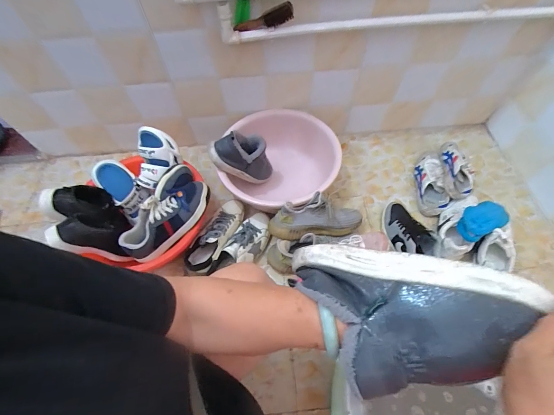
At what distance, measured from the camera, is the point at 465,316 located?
246 mm

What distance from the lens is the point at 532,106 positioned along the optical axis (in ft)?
3.00

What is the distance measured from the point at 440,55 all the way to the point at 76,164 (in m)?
1.22

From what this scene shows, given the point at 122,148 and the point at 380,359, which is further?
the point at 122,148

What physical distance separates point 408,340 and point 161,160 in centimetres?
73.4

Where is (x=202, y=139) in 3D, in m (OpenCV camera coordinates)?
(-0.268, -0.247, 1.009)

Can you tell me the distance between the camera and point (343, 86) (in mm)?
905

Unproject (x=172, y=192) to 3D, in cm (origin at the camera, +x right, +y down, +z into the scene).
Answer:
(-28.8, -4.1, 76.8)

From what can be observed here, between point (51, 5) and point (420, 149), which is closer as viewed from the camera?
point (51, 5)

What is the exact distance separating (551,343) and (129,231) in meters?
0.78

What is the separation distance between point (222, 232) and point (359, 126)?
64.9 cm

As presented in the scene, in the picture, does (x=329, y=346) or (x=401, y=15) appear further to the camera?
(x=401, y=15)

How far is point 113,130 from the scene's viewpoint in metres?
0.90

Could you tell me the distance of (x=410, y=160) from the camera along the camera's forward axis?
3.332 feet

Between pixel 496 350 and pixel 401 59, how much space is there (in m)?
0.84

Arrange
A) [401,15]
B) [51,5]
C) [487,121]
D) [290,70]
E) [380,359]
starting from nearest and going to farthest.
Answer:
[380,359] → [51,5] → [401,15] → [290,70] → [487,121]

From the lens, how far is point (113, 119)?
870 millimetres

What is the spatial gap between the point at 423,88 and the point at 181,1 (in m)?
0.77

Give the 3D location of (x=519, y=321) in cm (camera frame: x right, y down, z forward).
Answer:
(20.2, 9.5, 23.3)

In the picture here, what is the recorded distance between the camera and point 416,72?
0.87m

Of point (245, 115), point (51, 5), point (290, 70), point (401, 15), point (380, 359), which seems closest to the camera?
point (380, 359)

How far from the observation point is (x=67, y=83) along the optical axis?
29.85 inches

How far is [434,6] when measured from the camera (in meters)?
0.70
